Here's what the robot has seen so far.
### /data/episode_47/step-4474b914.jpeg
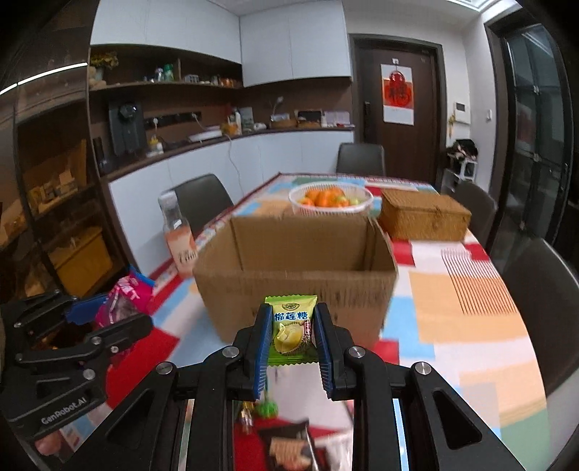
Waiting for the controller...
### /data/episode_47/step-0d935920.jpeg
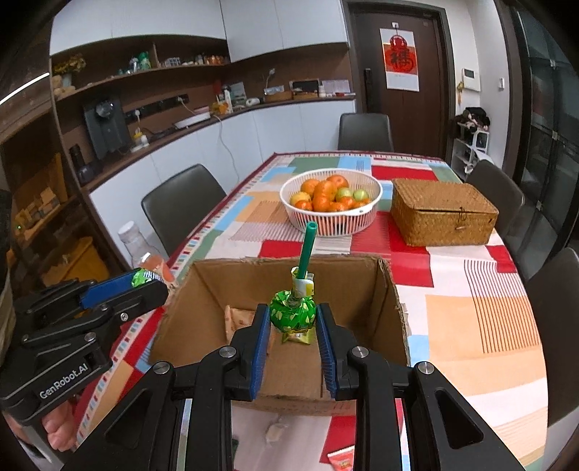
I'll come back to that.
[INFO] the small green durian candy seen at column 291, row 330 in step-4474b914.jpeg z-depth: 11 cm
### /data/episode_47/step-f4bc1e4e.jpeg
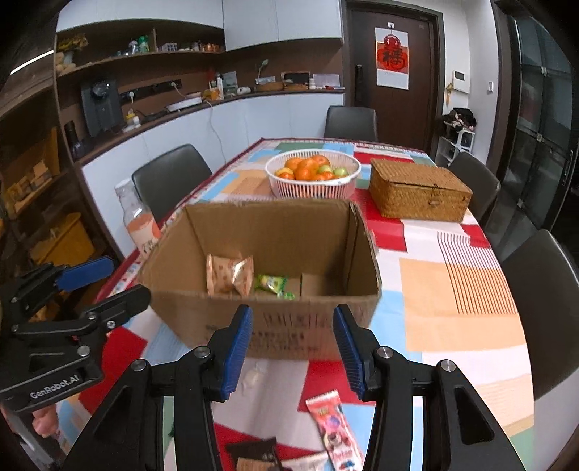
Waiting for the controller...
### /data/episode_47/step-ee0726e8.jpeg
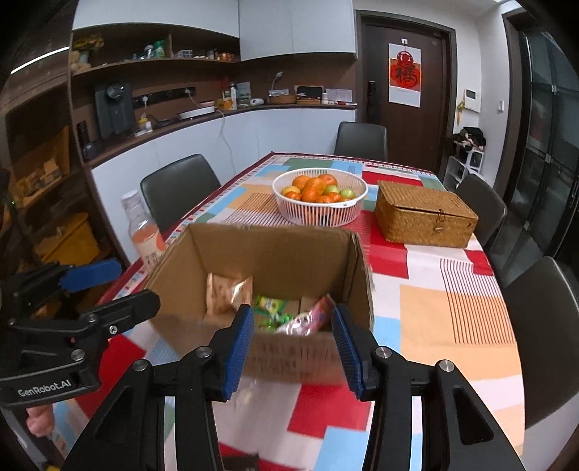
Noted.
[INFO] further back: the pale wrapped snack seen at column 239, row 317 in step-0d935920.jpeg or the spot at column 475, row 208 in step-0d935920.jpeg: the spot at column 475, row 208 in step-0d935920.jpeg
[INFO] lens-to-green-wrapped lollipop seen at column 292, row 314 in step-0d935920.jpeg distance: 11 cm
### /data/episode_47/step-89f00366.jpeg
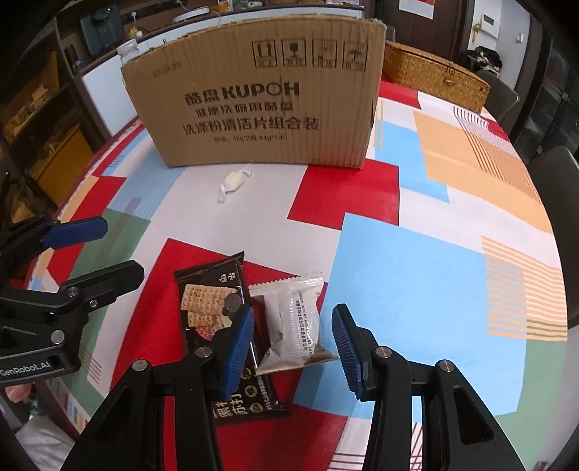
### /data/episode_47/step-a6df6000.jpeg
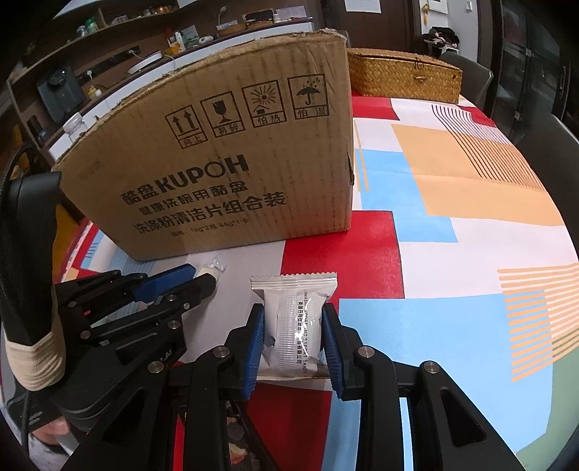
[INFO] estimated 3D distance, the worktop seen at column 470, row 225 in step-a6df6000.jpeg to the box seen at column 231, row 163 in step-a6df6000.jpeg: 22 cm
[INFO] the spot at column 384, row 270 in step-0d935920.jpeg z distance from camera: 22 cm
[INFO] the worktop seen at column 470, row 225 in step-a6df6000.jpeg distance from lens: 17 cm
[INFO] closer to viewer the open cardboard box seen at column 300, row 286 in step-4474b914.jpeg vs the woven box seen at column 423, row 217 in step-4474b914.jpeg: the open cardboard box
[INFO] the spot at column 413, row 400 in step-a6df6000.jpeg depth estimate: 6 cm
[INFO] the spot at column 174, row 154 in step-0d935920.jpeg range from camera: 103 cm
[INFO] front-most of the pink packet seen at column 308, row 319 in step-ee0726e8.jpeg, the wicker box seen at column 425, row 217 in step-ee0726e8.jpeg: the pink packet
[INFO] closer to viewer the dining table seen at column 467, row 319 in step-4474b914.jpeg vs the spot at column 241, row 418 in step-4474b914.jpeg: the spot at column 241, row 418 in step-4474b914.jpeg
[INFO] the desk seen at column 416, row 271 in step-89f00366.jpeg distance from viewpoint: 16 cm
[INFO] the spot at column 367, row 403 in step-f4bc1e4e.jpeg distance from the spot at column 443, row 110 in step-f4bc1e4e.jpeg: 241 cm
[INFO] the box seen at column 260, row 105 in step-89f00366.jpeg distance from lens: 16 cm
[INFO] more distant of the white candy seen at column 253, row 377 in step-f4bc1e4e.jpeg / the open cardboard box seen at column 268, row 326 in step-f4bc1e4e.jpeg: the white candy
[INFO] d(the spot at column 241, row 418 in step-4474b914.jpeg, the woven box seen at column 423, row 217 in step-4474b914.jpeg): 58 cm
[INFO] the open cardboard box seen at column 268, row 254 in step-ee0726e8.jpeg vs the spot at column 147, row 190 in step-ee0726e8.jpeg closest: the open cardboard box seen at column 268, row 254 in step-ee0726e8.jpeg
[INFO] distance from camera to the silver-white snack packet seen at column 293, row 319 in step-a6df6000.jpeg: 11 cm
